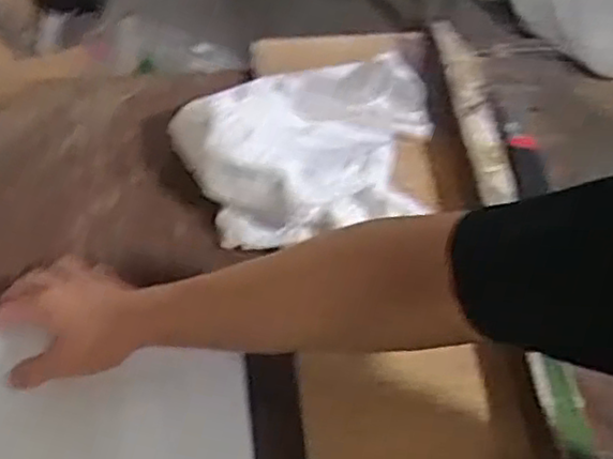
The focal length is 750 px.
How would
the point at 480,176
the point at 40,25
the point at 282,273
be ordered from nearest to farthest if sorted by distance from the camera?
the point at 282,273 → the point at 480,176 → the point at 40,25

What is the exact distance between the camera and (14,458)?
0.590 meters

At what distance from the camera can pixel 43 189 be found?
77.6cm

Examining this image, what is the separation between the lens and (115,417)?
2.003 feet

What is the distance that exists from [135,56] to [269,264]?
67.7cm

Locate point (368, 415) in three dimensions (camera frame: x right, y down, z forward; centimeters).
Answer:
(5.0, 15.3, 61.9)

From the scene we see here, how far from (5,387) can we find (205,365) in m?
0.161

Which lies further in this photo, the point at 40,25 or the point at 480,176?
the point at 40,25

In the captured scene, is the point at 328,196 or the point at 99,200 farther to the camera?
the point at 99,200

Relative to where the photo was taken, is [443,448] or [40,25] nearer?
[443,448]

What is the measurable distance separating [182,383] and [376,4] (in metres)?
1.991

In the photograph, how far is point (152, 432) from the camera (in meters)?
0.615

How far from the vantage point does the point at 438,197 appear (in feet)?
2.404

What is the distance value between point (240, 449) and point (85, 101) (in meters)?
0.405

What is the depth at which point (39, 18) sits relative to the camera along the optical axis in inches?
69.85

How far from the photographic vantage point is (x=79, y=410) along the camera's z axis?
604 millimetres

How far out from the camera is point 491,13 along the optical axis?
5.690 feet

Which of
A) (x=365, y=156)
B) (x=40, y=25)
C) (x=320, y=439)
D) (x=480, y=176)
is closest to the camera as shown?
(x=320, y=439)

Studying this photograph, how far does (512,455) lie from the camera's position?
0.622m

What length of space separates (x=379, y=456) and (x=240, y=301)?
0.209 metres

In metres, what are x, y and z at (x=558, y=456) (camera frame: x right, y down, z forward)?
(0.205, 0.185, 0.628)

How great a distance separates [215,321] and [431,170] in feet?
1.053

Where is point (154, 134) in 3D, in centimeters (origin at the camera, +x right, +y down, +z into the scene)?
(-14.8, -9.3, 72.3)
